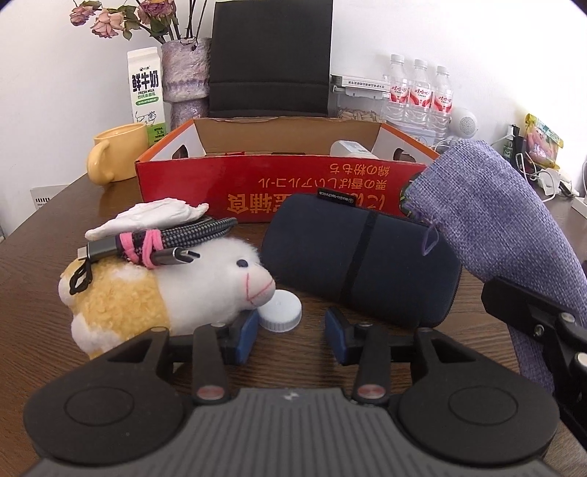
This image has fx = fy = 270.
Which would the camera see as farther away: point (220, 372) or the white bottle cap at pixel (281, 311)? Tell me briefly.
Probably the white bottle cap at pixel (281, 311).

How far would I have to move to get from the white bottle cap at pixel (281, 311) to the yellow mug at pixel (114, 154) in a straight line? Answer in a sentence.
The distance is about 36.6 centimeters.

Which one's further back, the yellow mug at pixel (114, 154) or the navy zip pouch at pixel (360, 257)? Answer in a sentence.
My answer is the yellow mug.

